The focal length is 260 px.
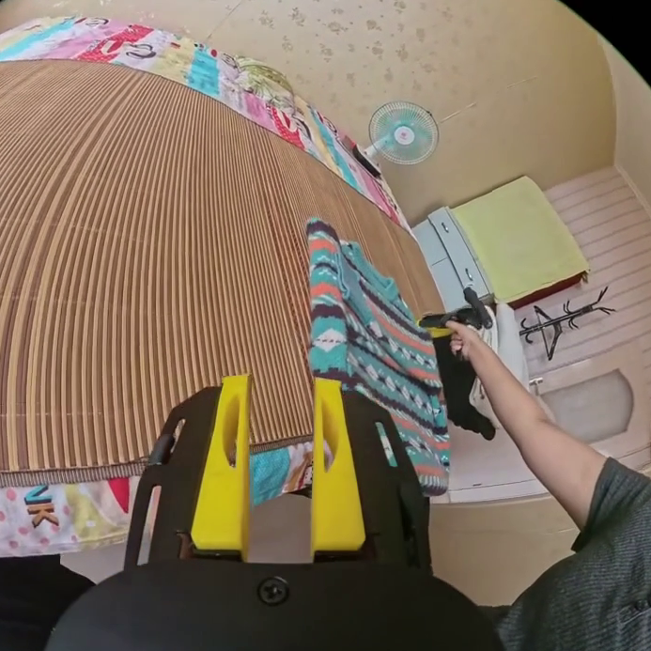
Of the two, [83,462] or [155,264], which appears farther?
[155,264]

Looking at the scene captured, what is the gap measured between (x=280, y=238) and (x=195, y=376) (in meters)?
0.38

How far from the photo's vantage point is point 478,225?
2735mm

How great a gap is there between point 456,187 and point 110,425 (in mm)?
3398

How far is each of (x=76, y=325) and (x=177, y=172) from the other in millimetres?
358

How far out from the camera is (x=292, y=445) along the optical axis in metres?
0.35

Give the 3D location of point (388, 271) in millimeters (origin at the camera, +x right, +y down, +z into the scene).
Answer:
(245, -216, 1031)

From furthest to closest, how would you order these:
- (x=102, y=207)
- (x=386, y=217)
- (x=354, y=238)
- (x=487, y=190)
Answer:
(x=487, y=190), (x=386, y=217), (x=354, y=238), (x=102, y=207)

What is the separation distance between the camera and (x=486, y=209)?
269.7cm

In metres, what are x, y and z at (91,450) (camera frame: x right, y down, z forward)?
(-0.222, 0.108, 0.166)

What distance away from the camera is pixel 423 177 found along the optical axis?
2.47 meters

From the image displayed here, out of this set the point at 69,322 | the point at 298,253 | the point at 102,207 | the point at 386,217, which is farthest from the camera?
the point at 386,217

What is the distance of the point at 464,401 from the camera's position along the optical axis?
101.9 centimetres

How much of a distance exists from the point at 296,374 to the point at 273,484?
17.8cm

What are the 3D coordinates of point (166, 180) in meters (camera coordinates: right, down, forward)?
(-0.263, -0.273, 0.387)

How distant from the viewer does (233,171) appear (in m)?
0.56

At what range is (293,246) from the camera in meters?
0.59

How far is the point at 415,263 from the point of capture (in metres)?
1.43

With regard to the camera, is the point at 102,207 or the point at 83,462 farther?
the point at 102,207

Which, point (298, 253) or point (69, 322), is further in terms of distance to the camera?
point (298, 253)

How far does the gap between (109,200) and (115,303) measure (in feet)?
0.59

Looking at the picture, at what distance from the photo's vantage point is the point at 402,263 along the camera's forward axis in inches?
48.19

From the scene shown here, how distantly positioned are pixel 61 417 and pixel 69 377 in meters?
0.04
